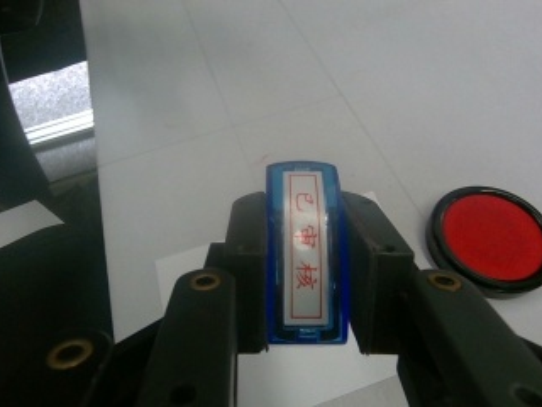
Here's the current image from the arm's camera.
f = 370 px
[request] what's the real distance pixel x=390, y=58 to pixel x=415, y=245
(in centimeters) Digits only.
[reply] 18
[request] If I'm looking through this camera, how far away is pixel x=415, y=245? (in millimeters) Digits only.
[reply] 226
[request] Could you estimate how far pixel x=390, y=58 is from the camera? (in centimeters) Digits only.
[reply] 32
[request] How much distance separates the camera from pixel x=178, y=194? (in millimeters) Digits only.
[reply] 258
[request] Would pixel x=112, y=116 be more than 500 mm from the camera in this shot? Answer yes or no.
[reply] no
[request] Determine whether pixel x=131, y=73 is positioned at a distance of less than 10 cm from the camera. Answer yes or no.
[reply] no
